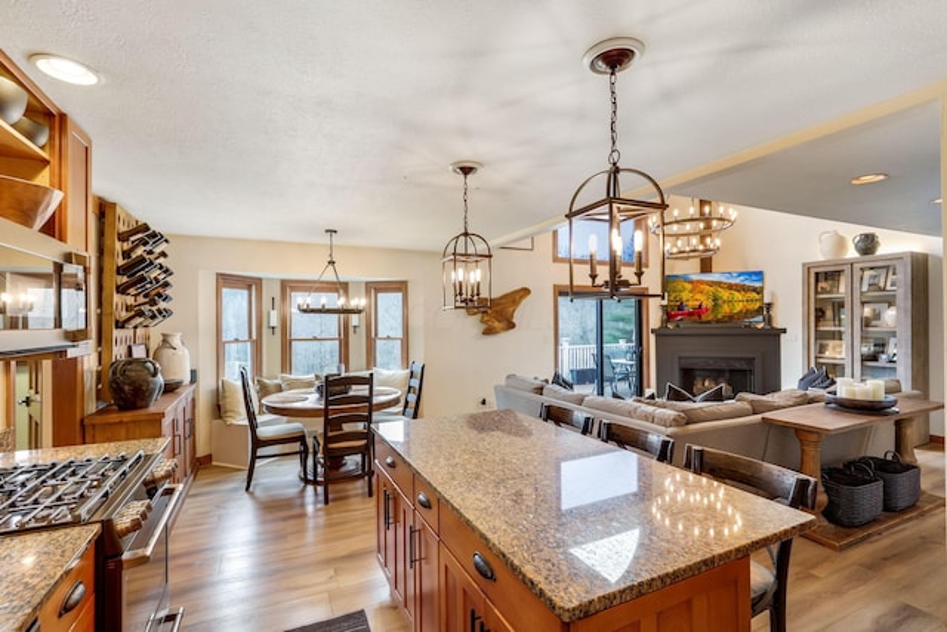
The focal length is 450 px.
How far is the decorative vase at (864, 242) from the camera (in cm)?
565.6
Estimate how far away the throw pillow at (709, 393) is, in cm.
400.0
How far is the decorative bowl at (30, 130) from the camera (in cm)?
189.1
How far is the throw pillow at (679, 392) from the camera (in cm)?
436.7
